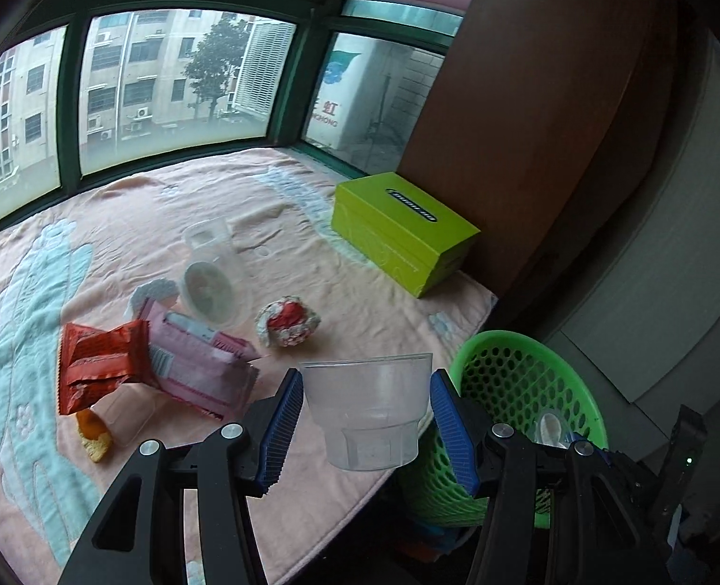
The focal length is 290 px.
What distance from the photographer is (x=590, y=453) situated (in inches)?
2.04

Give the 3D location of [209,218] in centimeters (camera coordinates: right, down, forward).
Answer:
(-25.2, -12.6, 43.6)

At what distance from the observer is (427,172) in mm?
500

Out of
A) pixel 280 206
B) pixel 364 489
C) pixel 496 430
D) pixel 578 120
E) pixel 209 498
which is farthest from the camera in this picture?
pixel 280 206

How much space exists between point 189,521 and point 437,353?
33.2 centimetres

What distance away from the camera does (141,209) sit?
0.40 m

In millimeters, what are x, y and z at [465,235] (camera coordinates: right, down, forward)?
(161, -89, 424)

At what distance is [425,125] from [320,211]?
25.8cm

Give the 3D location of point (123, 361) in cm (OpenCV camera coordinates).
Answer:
(-18.5, 5.2, 16.9)

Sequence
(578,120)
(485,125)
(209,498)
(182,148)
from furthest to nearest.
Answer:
(182,148) > (485,125) > (578,120) > (209,498)

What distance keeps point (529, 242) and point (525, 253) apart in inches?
0.85

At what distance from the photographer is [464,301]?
0.46m

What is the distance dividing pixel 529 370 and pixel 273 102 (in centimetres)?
92.0

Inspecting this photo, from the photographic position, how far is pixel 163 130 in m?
0.51

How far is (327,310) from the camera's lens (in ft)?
1.19

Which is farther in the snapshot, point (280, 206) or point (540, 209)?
point (280, 206)

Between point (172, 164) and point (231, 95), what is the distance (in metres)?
0.25

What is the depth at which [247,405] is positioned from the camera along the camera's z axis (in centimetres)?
23.8

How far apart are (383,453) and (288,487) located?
15.1 centimetres

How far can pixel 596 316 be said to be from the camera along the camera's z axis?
22.30 inches

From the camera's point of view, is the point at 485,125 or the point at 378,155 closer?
the point at 485,125

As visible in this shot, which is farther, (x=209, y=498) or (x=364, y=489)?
(x=364, y=489)

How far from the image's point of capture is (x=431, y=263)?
38.6 centimetres
